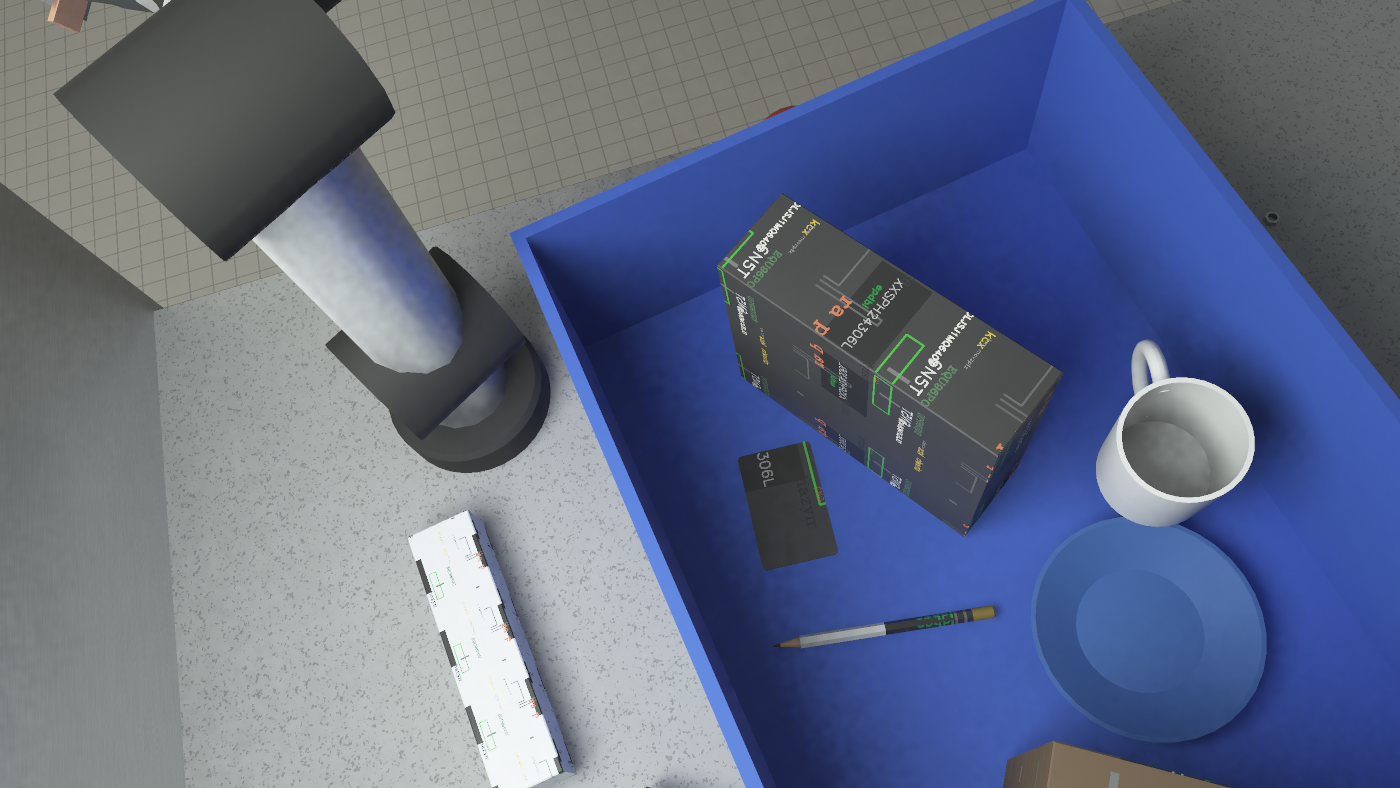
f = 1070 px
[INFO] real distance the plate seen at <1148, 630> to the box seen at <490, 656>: 0.432 m
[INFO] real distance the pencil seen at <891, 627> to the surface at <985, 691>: 0.072 m
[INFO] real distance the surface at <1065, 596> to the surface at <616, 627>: 0.304 m
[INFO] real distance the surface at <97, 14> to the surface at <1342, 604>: 2.312 m
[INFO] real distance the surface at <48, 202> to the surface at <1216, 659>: 2.036 m
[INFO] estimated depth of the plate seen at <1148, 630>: 0.695 m
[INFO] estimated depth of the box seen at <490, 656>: 0.710 m
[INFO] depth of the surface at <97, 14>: 2.103 m
